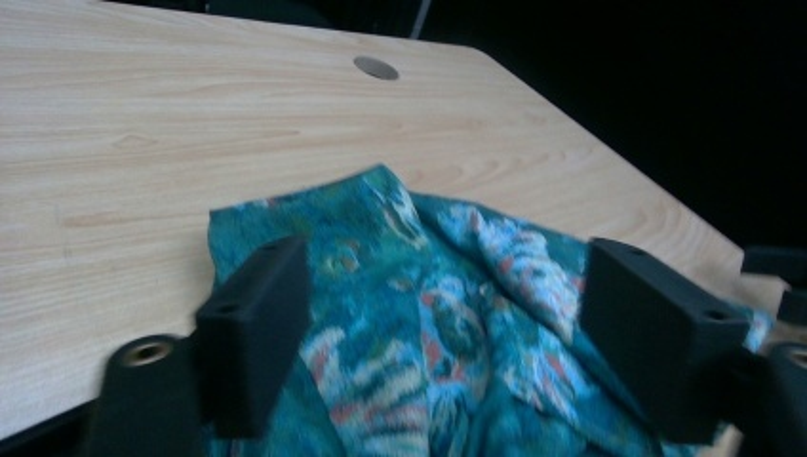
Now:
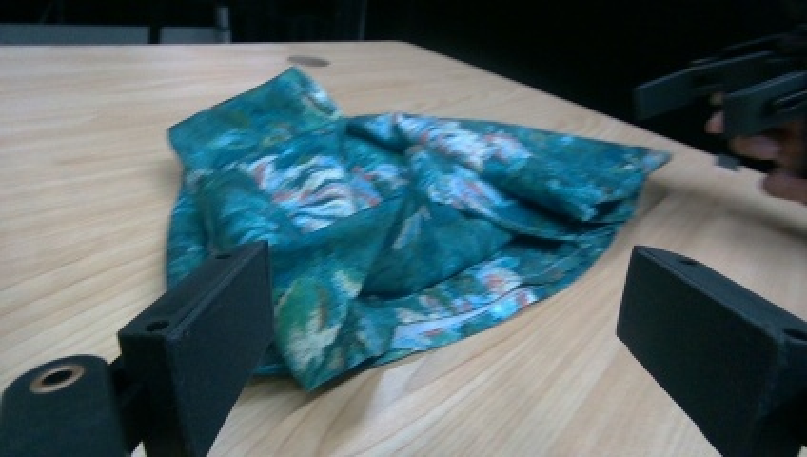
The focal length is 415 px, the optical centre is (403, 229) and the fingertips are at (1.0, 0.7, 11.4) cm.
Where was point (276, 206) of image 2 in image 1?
[336, 431]
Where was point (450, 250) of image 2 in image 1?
out of view
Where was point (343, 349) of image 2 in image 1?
out of view
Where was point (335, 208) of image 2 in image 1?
[409, 450]
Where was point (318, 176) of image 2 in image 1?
[394, 386]
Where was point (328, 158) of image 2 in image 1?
[407, 349]
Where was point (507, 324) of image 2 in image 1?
out of view
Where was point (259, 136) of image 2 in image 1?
[321, 254]
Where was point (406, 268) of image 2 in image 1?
out of view
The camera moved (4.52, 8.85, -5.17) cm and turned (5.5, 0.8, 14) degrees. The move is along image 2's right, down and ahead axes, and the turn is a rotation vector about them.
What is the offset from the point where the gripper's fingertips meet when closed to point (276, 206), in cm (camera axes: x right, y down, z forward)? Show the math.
Match in image 1: (336, 431)
Lens distortion: small
Corrected for the turn = (336, 431) rotated by (-5.5, -0.8, -14) degrees = (385, 495)
Disparity in y = 495 − 206 = 289 px
Pixels from centre = 495 − 229 = 266 px
Depth = (focal length × move down − pixels from centre × move ahead) / disparity = (415 × 8.85 − 266 × (-5.17)) / 289 = (3672.75 − (-1375.22)) / 289 = 5047.97 / 289 = 17.5 cm
Right of the camera = (x − centre x) × depth / focal length = (276 − 403) × 17.5 / 415 = -5.4 cm
Down from the camera = (y − centre y) × depth / focal length = (206 − 229) × 17.5 / 415 = -1.0 cm
Offset = (right, down, depth) − fingertips = (-5.4, -1.0, 17.5) − (1.0, 0.7, 11.4) = (-6.4, -1.7, 6.1) cm
Between the fingers? no
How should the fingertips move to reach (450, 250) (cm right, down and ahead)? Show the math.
Match in image 1: out of view, so can't triangulate
Depth by eye ≈ 20.0 cm
Right of the camera = (x − centre x) × depth / focal length = (450 − 403) × 20.0 / 415 = 2.3 cm
Down from the camera = (y − centre y) × depth / focal length = (250 − 229) × 20.0 / 415 = 1.0 cm
Offset = (right, down, depth) − fingertips = (2.3, 1.0, 20.0) − (1.0, 0.7, 11.4) = (1.3, 0.3, 8.6) cm
Between the fingers? no
